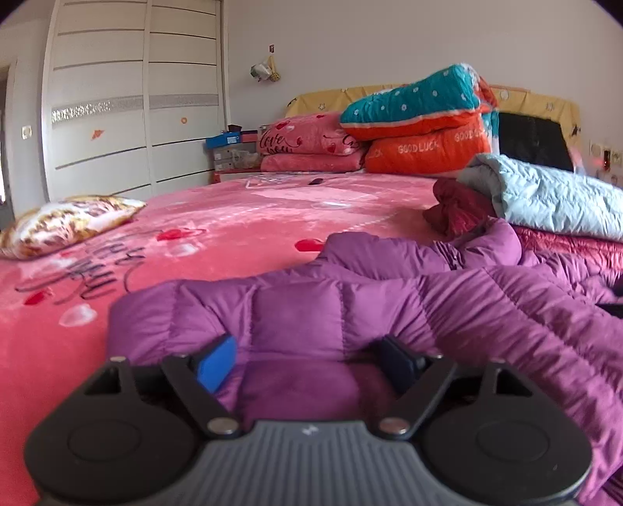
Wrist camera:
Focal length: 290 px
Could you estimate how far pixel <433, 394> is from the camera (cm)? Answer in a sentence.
The distance between the lens and pixel <433, 394> is 7.1 centimetres.
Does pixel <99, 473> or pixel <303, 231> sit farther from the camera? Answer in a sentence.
As for pixel <99, 473> and pixel <303, 231>, the farther away is pixel <303, 231>.
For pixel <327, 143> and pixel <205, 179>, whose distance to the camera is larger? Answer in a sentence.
Comparing pixel <205, 179> and pixel <327, 143>, the more distant object is pixel <205, 179>.
